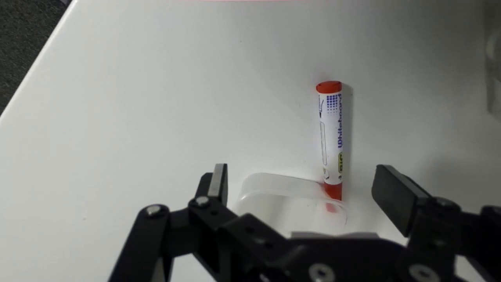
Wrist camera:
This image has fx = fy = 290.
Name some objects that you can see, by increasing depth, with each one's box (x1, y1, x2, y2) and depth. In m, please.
red whiteboard marker: [316, 81, 342, 200], 0.248 m
clear plastic container: [234, 173, 348, 237], 0.301 m

